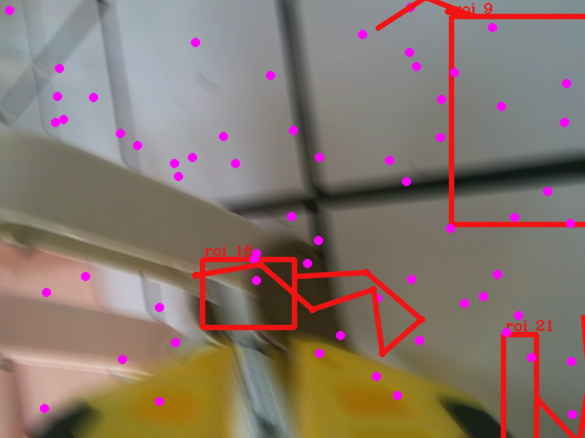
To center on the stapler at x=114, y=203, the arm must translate left.
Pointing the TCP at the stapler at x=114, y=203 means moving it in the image up.
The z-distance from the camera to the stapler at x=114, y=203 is 3 inches.
